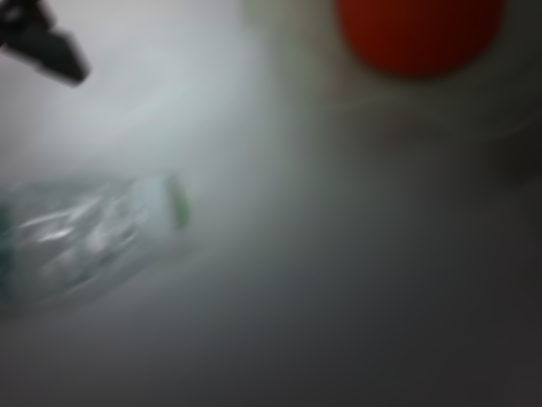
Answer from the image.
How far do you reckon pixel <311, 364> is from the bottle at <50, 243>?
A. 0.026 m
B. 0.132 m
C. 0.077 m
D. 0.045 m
B.
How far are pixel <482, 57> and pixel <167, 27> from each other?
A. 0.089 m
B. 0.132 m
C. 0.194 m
C.
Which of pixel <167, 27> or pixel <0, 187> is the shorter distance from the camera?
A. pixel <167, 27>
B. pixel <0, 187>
B.
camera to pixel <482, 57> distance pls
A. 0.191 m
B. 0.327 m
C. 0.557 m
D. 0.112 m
B.
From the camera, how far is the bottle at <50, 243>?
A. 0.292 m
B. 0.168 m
A.
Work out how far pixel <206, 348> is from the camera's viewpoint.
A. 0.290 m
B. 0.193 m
A.
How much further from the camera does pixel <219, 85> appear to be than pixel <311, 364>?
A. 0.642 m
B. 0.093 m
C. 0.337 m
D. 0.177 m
B.
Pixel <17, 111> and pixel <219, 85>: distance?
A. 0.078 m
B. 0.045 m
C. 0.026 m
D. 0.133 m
D.
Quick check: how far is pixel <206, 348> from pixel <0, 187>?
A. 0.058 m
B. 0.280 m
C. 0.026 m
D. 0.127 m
D.
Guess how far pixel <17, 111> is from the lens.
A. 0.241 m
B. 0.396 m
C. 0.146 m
B.
